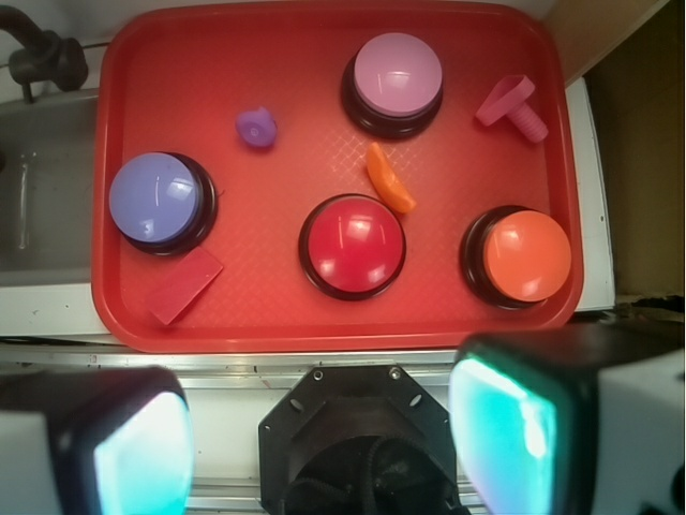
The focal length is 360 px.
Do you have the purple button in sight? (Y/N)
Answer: Y
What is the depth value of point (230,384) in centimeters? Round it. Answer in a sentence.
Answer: The distance from the camera to point (230,384) is 29cm.
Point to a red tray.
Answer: (323,31)
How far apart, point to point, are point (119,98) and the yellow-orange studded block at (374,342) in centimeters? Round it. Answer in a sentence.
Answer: I'd need a view that shows the yellow-orange studded block, and this one doesn't.
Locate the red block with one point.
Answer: (183,285)
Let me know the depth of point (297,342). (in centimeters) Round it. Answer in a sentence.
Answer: Measured from the camera, point (297,342) is 29cm away.
